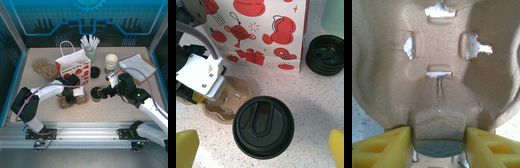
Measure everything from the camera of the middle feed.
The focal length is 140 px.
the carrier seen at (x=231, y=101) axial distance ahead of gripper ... 9 in
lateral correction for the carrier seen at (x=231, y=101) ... left
